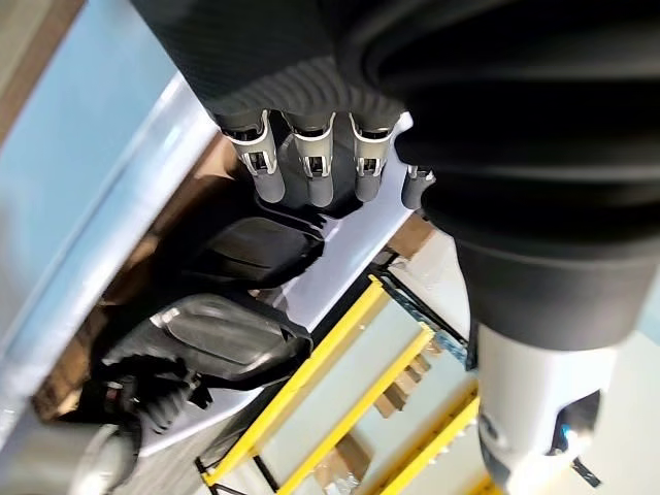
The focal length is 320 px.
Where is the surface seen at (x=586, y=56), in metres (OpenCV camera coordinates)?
(0.030, -0.025, 0.039)

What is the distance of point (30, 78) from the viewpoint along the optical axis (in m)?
0.363

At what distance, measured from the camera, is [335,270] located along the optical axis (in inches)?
23.16

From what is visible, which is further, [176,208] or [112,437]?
[176,208]

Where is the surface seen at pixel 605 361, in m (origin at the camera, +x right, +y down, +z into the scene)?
(0.050, 0.018, 0.060)

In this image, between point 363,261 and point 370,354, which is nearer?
point 363,261

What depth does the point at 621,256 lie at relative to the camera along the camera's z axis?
0.151ft

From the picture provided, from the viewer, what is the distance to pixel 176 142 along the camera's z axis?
0.154m

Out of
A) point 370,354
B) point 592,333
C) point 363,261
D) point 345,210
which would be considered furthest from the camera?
point 370,354

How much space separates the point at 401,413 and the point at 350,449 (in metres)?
0.275

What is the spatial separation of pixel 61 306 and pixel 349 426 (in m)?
1.384

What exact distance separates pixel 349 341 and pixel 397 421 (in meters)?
0.406

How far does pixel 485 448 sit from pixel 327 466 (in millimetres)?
1532

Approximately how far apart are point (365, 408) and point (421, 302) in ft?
1.742

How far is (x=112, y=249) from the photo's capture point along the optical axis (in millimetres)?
174

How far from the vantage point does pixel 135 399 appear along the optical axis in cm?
26.7

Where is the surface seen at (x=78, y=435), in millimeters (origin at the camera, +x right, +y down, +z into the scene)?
(-152, 101, 191)

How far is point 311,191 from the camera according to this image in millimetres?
181

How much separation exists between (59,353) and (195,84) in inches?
8.30

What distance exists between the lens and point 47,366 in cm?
20.9

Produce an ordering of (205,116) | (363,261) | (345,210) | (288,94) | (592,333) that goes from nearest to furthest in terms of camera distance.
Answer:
(592,333) → (288,94) → (205,116) → (345,210) → (363,261)

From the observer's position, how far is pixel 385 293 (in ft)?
4.917

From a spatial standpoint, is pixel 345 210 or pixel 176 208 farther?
pixel 345 210
